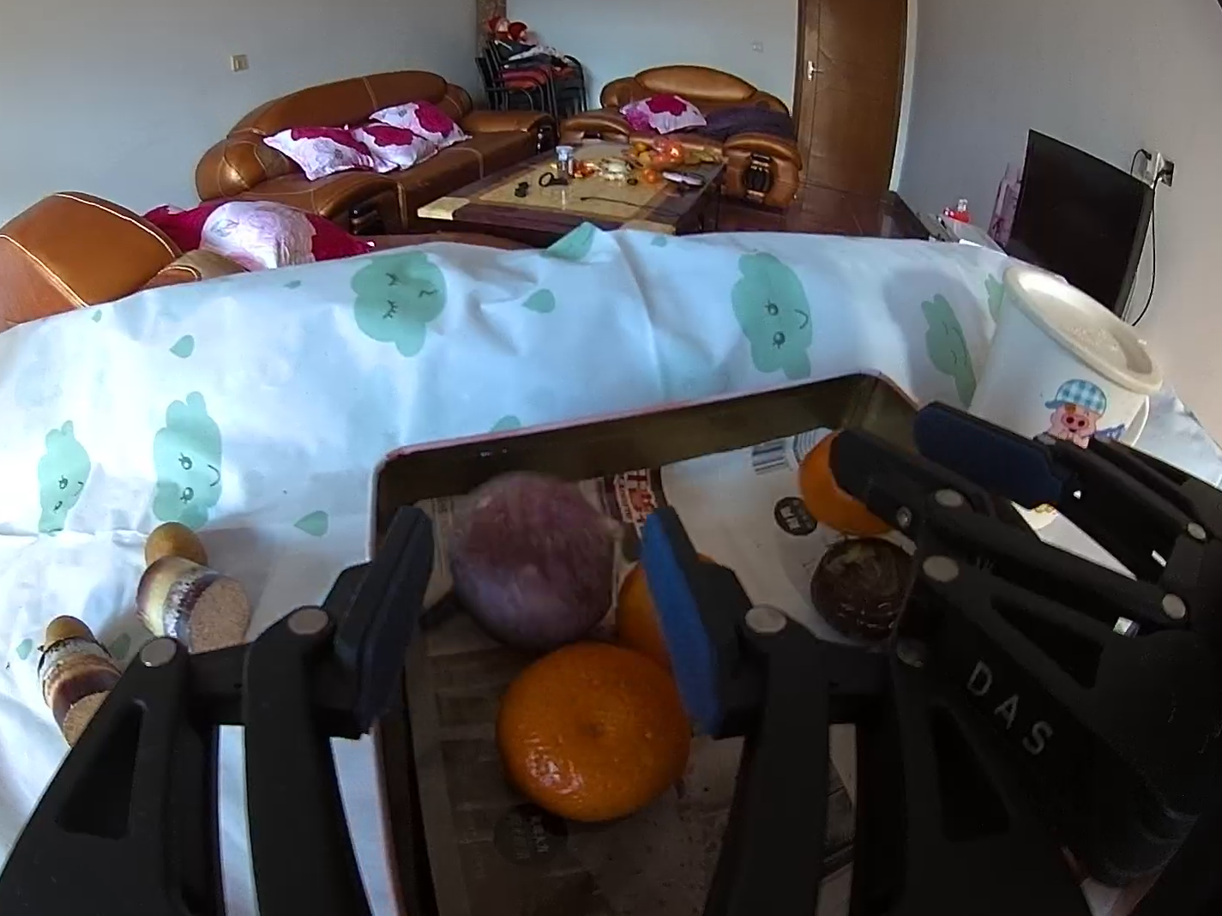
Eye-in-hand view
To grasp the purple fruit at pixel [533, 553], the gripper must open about 4 centimetres.
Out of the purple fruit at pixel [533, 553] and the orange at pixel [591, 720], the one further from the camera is the purple fruit.
